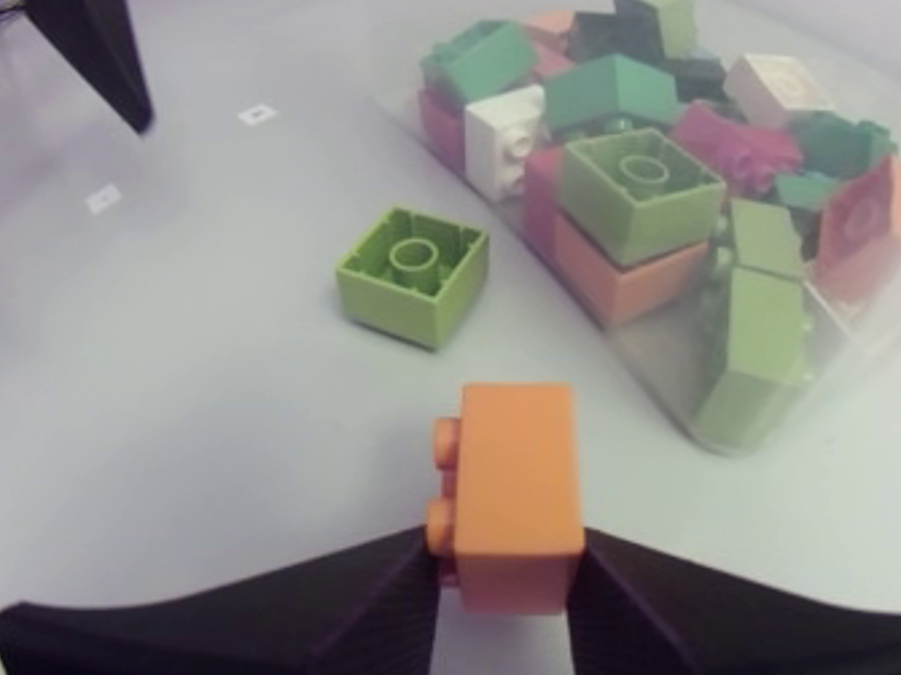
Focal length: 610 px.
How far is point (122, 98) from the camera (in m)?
0.127
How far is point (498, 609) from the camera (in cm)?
10.0
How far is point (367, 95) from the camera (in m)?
0.268
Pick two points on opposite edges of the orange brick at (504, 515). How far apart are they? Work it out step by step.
Physical size ≈ 3.9 cm
Endpoints: (504, 383), (504, 614)
Size in pixels = 614 - 383 = 231 px
